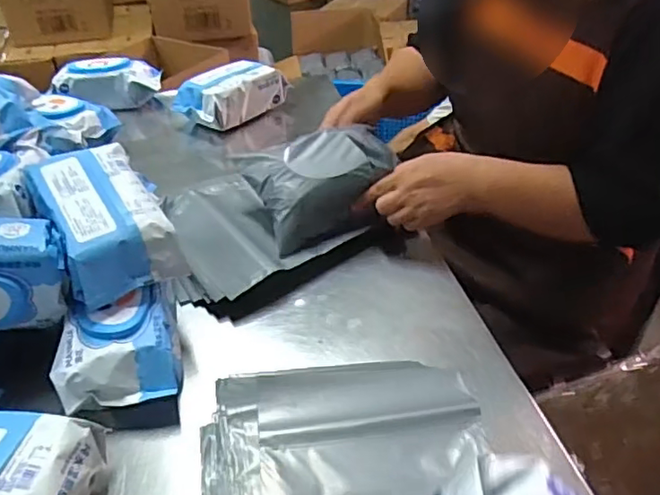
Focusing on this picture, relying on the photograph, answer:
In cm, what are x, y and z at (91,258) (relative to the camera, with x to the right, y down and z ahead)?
(-21.9, 1.0, 53.6)

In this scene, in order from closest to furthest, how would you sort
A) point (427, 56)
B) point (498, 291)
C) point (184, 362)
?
point (184, 362)
point (498, 291)
point (427, 56)

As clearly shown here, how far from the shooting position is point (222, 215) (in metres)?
0.746

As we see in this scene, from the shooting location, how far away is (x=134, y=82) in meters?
1.042

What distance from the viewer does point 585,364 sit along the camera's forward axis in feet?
2.623

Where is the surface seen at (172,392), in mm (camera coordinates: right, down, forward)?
(-148, 136, 546)

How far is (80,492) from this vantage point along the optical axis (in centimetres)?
45.1

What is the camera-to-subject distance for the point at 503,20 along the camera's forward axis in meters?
0.767

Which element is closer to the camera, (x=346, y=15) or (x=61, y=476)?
(x=61, y=476)

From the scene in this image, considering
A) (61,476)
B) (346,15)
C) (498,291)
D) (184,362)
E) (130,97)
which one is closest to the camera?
(61,476)

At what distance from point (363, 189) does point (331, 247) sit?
0.081 metres

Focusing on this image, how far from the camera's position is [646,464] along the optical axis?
2.906 feet

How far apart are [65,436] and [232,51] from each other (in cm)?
177.3

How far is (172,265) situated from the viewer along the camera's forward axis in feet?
1.887

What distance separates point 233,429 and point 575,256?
50.0 centimetres

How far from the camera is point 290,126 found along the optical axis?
3.572 ft

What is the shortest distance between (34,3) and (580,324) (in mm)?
1901

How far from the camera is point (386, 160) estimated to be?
711 millimetres

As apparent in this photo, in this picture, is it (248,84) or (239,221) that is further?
(248,84)

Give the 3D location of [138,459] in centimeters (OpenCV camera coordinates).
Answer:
(-17.1, 18.9, 51.9)

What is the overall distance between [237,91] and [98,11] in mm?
1297

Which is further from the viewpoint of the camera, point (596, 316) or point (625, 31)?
point (596, 316)

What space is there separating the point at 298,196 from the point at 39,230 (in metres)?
0.276
